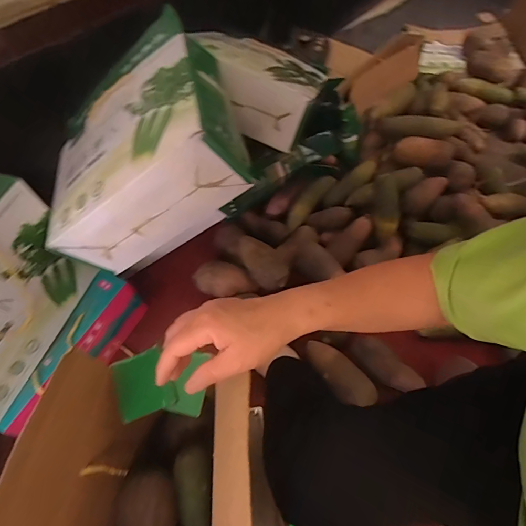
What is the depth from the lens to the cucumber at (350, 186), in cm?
93.3
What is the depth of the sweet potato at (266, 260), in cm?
80.5
